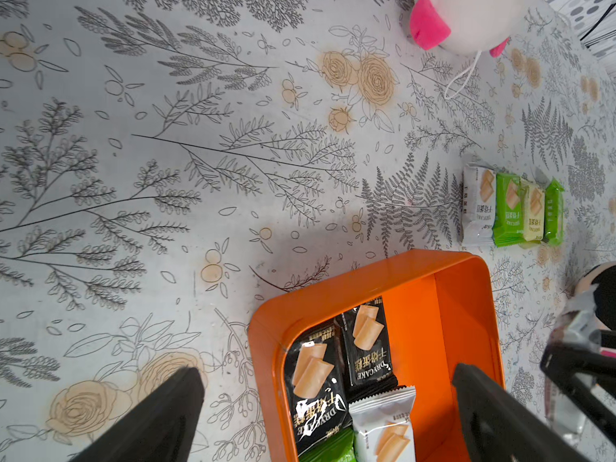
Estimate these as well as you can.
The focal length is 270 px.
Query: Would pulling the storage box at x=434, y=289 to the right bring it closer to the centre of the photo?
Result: no
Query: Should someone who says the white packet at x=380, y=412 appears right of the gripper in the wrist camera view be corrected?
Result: no
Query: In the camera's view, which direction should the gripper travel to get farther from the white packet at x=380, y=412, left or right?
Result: left
